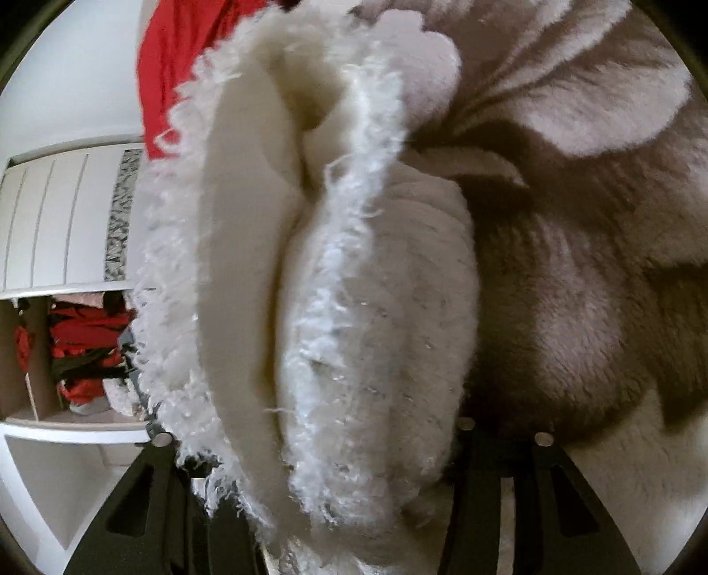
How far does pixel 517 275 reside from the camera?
95mm

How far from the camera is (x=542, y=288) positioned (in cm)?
8.7

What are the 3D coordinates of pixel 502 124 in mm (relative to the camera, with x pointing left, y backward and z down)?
(-69, -91, -80)

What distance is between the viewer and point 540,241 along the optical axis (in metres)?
0.087

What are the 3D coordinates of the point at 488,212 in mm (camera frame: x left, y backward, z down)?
(-60, -104, -38)

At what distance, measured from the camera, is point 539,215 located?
0.283ft

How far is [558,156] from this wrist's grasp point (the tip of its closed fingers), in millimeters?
136

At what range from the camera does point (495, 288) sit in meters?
0.102

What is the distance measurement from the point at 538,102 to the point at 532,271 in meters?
0.077

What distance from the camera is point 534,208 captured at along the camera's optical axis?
88 millimetres

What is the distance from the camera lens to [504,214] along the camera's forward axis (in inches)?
3.89

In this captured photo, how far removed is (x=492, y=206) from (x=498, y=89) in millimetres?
62

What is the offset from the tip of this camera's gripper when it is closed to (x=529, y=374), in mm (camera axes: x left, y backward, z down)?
(-70, 40, -7)

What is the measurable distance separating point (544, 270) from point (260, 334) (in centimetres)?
10.3

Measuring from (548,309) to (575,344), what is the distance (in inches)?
0.71

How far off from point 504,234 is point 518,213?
0.011m

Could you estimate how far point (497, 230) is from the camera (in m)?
0.102

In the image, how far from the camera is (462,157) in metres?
0.111

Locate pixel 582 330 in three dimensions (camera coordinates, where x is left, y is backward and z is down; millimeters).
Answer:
(-84, -73, 11)
